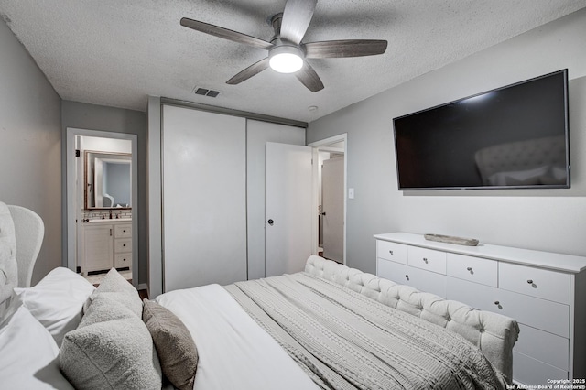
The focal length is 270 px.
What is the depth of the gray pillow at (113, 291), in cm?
138.5
